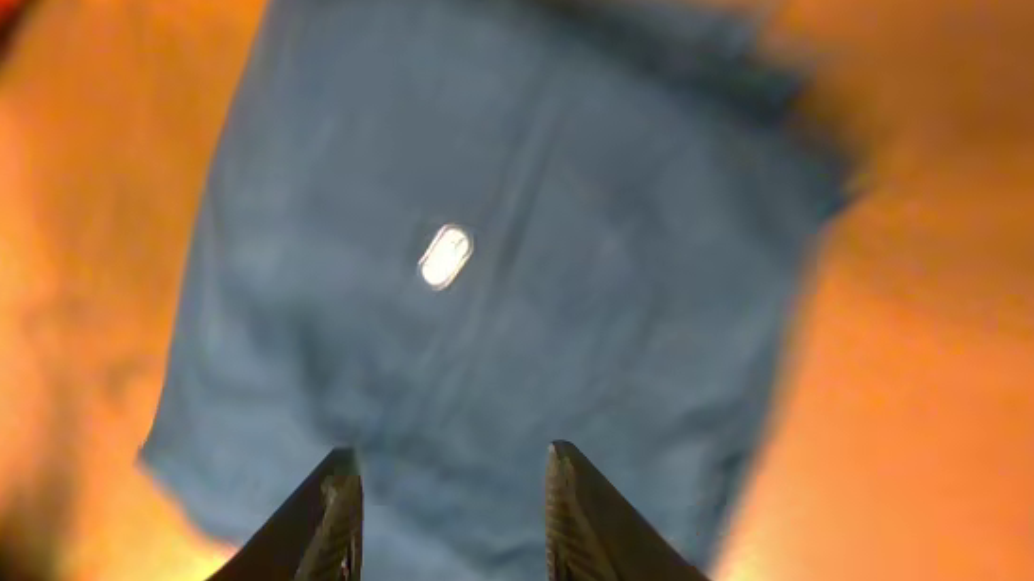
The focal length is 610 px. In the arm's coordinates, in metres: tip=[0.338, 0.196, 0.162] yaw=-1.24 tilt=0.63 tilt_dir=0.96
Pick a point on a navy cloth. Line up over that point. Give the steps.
Navy cloth: at (557, 121)
Going straight down, the gripper lands at: (614, 384)
Gap right in the image ~ -0.021 m
Gap up in the image ~ 0.110 m
Image right, in the arm's axes = (cos(yaw), sin(yaw)) = (cos(-1.24), sin(-1.24)) = (0.325, -0.946)
Image up, in the arm's axes = (-sin(yaw), cos(yaw)) = (0.946, 0.325)
Move = gap right * image right + gap up * image up = -0.021 * (0.325, -0.946) + 0.110 * (0.946, 0.325) = (0.097, 0.056) m
Goal = tip + move = (0.338, 0.196) + (0.097, 0.056) = (0.435, 0.252) m
Distance to move = sqrt(0.097**2 + 0.056**2) = 0.112 m
Lined up before moving (within 0.02 m)? 0.112 >= 0.02, so no
